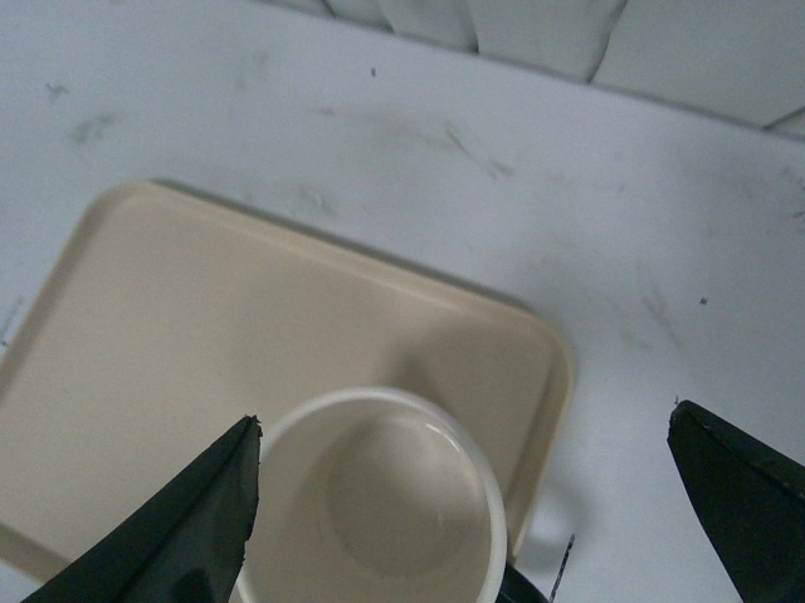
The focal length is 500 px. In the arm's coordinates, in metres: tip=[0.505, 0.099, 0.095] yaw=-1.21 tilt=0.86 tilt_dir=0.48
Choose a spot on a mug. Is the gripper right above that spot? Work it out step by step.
Mug: pixel (381, 509)
Where the gripper would land: (453, 445)
Error right in the image ~ -0.039 m
Error up in the image ~ -0.026 m
Image right, in the arm's axes = (cos(yaw), sin(yaw)) = (cos(-1.21), sin(-1.21)) = (0.353, -0.936)
Image up, in the arm's axes = (-sin(yaw), cos(yaw)) = (0.936, 0.353)
Move = error right * image right + error up * image up = -0.039 * (0.353, -0.936) + (-0.026) * (0.936, 0.353) = (-0.038, 0.027) m
New position = tip + move = (0.505, 0.099) + (-0.038, 0.027) = (0.467, 0.126) m
Length of the move = sqrt((-0.038)**2 + 0.027**2) = 0.047 m
Lined up (within 0.02 m)? 0.047 >= 0.02, so no
